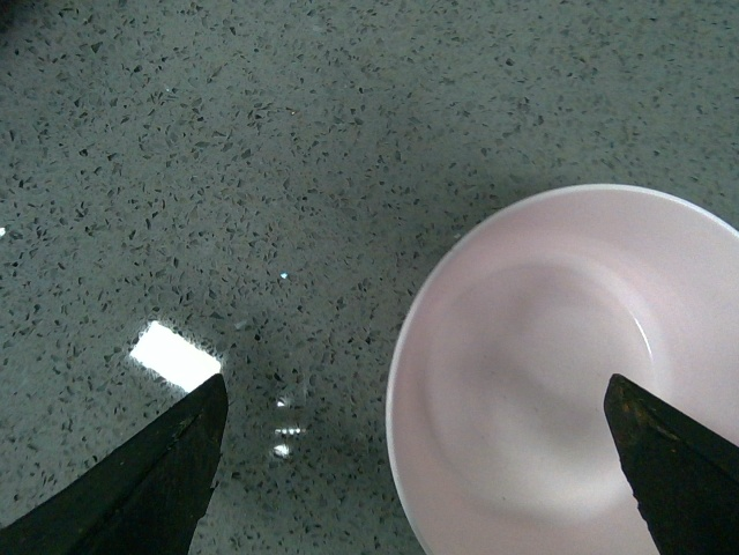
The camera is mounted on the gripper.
is point <280, 472> closer than 0.3 m to the camera
Answer:
Yes.
Tell me how far into the scene point <495, 152> sits, measured from the camera. I need it in metres.
Answer:
0.160 m.
How far does point <268, 30> lie from the point of view of this shot, in metres?
Answer:
0.156 m.
Depth estimate for point <232, 258>, please. I need it in metres.
Answer:
0.150 m.
